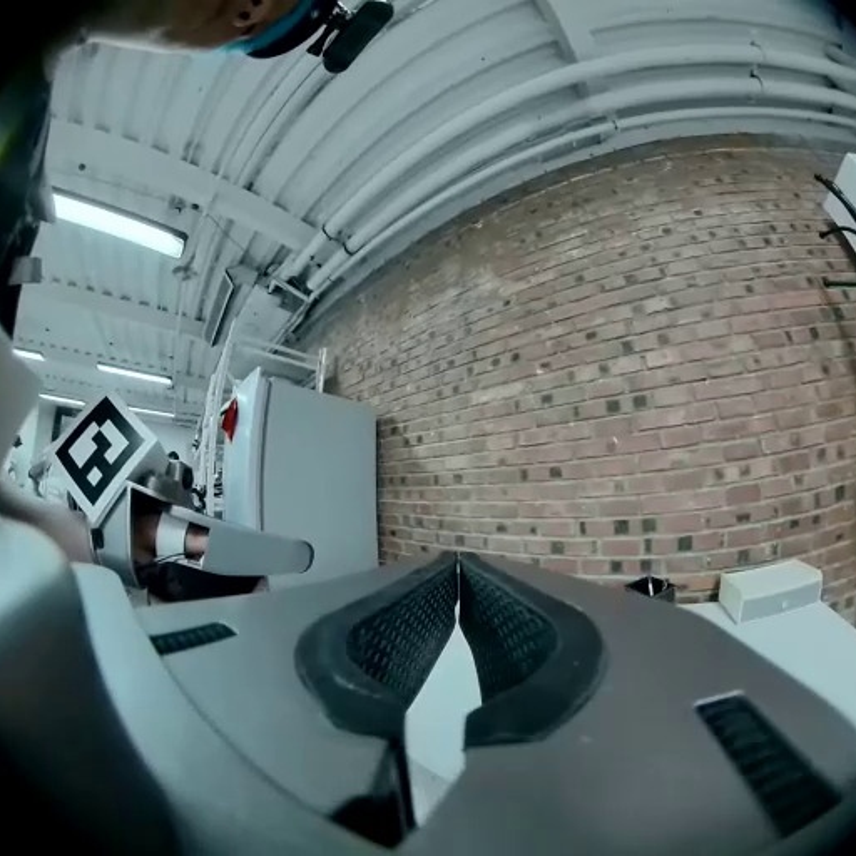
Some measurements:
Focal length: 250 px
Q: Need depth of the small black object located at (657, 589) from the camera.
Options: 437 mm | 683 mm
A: 437 mm
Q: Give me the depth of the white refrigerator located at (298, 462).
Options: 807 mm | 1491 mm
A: 807 mm
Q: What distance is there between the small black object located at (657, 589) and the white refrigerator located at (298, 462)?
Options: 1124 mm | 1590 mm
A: 1124 mm
